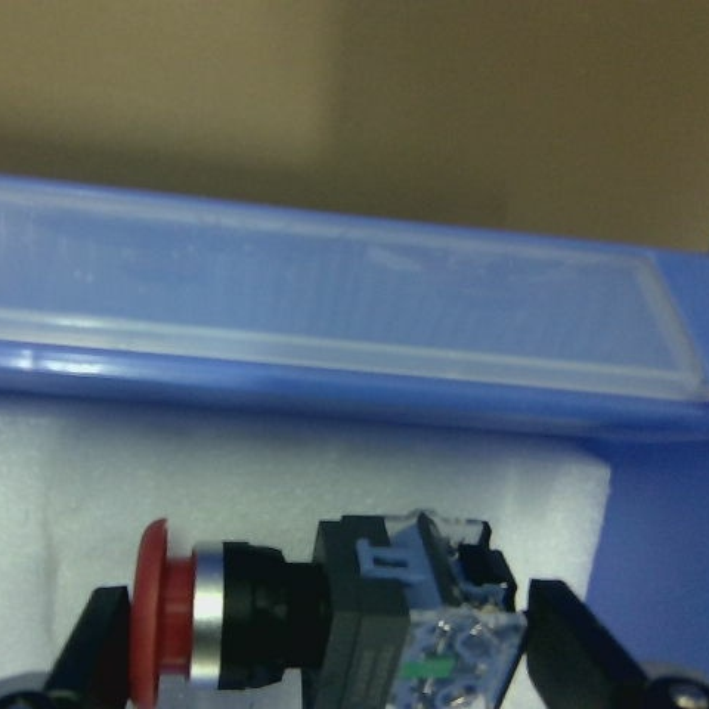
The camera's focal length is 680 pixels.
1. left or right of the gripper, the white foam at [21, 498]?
left
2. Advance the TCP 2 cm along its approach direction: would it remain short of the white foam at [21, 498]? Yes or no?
no
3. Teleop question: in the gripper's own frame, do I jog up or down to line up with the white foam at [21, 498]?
up
